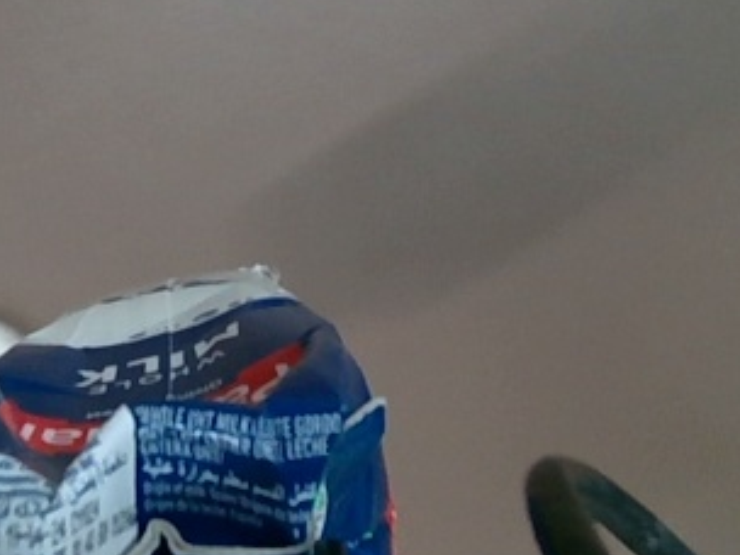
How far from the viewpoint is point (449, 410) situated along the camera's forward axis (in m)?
0.511

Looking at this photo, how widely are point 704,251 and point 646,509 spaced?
144 mm

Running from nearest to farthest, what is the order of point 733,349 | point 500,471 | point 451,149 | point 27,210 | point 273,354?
point 273,354, point 27,210, point 451,149, point 500,471, point 733,349

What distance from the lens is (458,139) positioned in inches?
19.38

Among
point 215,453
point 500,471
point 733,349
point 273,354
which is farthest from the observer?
point 733,349

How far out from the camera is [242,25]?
0.450m

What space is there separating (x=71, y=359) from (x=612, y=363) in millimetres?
436

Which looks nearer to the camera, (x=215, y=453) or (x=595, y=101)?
(x=215, y=453)

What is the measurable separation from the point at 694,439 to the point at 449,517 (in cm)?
14.8

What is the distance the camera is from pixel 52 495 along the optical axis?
112 mm

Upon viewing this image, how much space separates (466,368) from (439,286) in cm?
4.7

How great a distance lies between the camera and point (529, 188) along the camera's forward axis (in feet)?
1.666

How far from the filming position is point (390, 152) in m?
0.482

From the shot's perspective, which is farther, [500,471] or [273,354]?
[500,471]

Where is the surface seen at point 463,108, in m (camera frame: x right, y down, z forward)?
(0.046, -0.087, 0.491)

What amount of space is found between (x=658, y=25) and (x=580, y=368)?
0.187m

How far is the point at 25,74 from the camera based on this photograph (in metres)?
0.422

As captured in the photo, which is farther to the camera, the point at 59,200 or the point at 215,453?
the point at 59,200

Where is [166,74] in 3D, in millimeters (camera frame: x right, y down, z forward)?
(-98, -98, 442)

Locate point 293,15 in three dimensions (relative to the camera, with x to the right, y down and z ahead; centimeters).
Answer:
(-3.8, -12.8, 45.8)

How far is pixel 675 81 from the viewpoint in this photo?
526 mm

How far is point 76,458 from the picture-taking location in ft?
0.380

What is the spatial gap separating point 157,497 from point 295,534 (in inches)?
0.75
